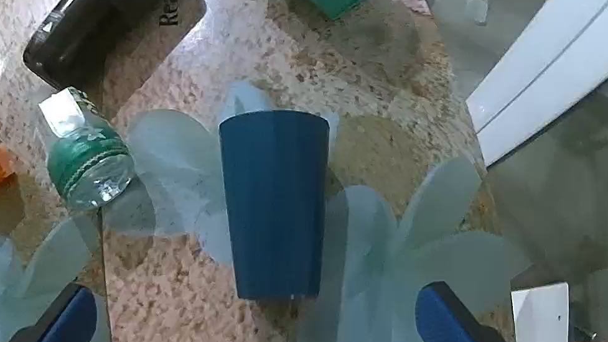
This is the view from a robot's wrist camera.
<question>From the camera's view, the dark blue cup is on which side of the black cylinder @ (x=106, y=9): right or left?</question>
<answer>Right</answer>
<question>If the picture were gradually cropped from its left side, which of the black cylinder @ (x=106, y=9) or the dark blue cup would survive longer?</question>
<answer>The dark blue cup</answer>
